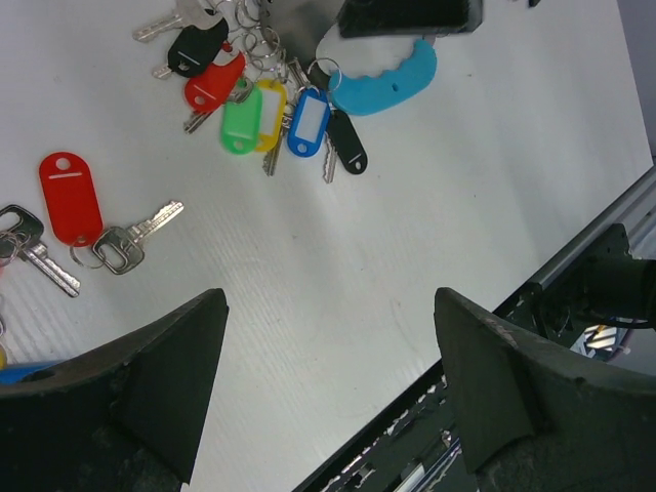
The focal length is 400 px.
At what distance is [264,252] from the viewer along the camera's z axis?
0.257 m

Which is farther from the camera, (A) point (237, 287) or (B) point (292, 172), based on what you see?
(B) point (292, 172)

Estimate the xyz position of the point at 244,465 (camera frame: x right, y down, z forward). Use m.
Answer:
(-0.056, 0.138, 0.248)

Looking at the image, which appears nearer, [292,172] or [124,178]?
[124,178]

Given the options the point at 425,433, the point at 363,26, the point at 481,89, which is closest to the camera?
the point at 363,26

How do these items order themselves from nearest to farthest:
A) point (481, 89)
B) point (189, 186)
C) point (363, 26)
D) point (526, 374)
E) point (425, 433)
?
point (526, 374)
point (363, 26)
point (189, 186)
point (425, 433)
point (481, 89)

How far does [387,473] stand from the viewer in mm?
304

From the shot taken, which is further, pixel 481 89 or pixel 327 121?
pixel 481 89

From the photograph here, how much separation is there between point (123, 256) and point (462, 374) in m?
0.183

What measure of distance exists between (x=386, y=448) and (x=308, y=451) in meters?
0.068

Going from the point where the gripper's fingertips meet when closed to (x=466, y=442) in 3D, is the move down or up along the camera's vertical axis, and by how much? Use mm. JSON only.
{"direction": "down", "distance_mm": 37}

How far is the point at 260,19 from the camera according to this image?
0.843 feet

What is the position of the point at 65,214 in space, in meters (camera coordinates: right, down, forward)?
(-0.135, -0.015, 0.198)

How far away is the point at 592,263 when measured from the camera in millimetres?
429

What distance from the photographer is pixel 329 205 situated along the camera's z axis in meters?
0.282

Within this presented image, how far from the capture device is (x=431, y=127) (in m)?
0.333

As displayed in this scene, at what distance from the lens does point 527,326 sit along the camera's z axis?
39.4cm

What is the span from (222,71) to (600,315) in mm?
428

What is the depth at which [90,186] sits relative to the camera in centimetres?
20.5

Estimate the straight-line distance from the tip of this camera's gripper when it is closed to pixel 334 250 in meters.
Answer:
0.136

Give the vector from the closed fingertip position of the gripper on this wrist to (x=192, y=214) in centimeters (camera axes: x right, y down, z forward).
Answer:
(-8.1, -3.7, 8.5)

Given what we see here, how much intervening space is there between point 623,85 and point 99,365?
2.120 ft

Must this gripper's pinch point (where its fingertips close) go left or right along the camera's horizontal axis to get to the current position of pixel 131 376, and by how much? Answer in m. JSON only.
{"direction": "left", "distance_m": 0.038}

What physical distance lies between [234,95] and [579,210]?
404 millimetres

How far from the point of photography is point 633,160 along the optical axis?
525 millimetres

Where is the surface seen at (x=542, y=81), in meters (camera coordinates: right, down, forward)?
(0.220, -0.173, 0.418)

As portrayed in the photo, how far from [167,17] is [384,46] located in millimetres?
160
